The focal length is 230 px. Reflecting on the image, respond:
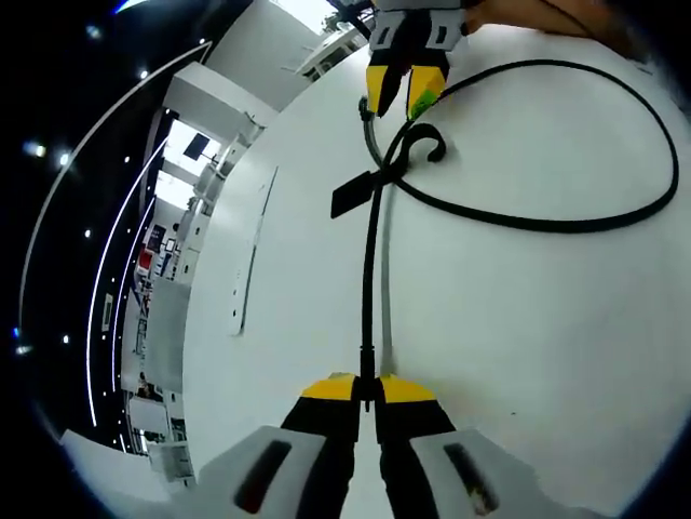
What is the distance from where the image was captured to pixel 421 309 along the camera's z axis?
0.391ft

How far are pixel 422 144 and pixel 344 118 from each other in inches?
6.44

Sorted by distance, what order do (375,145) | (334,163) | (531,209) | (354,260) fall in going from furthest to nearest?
(334,163) → (375,145) → (354,260) → (531,209)

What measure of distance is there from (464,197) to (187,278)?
223.1 cm

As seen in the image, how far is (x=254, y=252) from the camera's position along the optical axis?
0.295m

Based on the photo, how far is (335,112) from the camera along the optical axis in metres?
0.293

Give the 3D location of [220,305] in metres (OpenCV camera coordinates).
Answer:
(-0.251, 0.069, 0.337)

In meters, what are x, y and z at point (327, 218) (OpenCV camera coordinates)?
(-0.033, -0.042, 0.201)

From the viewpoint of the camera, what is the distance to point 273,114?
130.34 inches

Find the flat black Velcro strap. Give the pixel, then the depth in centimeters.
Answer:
(354, 196), 18.6 centimeters

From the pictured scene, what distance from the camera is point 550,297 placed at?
0.254 feet

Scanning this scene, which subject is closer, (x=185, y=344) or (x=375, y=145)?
(x=375, y=145)

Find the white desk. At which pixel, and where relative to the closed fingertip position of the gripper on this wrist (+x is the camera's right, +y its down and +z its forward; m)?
[540,357], offset (0.081, -0.010, -0.052)

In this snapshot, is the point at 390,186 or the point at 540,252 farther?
the point at 390,186

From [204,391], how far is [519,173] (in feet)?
1.842

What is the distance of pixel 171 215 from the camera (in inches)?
203.60

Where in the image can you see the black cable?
(561, 224)

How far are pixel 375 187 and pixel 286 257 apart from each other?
12.1cm

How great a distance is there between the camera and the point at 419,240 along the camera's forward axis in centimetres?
13.4

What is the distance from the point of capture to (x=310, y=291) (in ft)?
0.604
